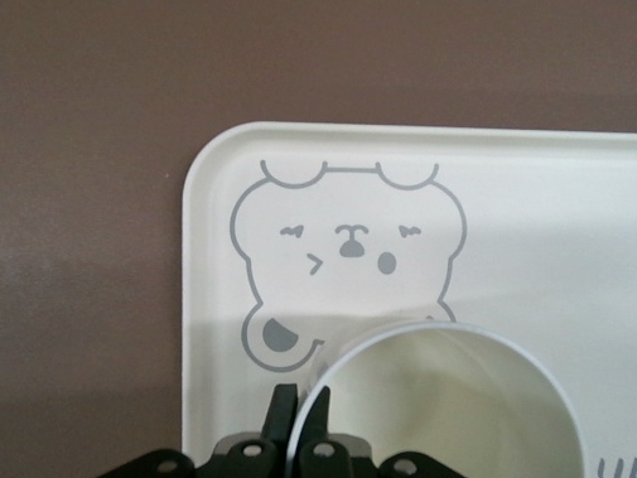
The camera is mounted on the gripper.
Estimate how far from the lens the white cup located at [453, 431] is. A rough figure will do.
approximately 0.19 m
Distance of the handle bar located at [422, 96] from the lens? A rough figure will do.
I can't tell, because I don't see any handle bar.
Range to the spot at [623, 288]? A rough figure will do.
approximately 0.22 m
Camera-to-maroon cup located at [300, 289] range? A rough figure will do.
I can't find the maroon cup in this picture.
